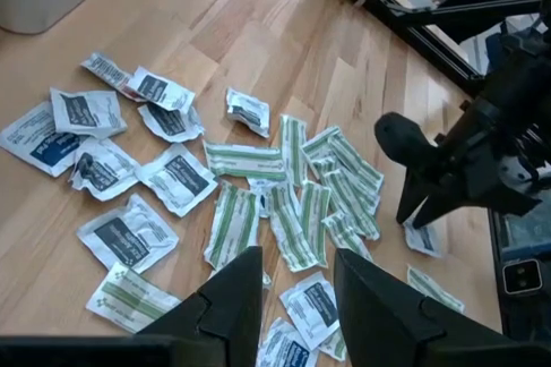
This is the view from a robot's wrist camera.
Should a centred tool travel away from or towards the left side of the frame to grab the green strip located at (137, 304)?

towards

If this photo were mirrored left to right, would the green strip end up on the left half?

no

